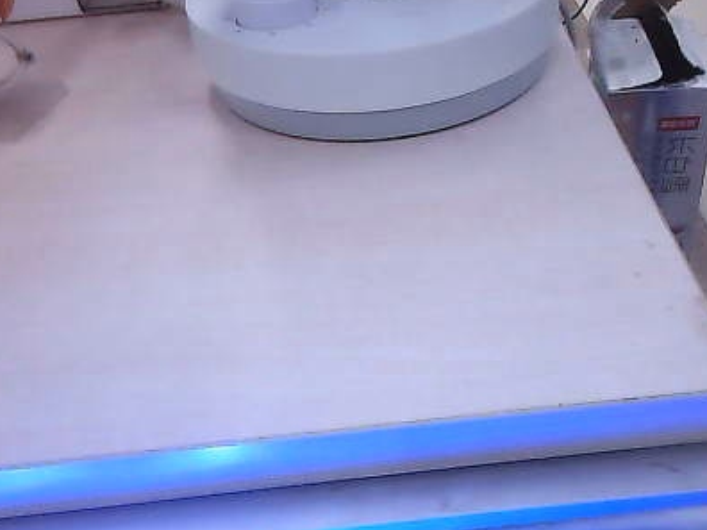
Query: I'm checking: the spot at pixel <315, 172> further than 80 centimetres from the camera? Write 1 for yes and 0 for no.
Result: 0
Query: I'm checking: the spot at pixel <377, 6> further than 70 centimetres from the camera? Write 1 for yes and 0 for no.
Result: 0
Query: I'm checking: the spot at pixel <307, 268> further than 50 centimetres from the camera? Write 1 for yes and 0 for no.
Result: 0
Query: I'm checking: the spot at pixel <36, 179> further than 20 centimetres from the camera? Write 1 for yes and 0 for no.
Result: 1
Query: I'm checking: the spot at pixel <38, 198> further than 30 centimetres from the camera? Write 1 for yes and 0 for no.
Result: 1
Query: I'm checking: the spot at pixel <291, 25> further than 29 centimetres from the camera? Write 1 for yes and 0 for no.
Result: 1
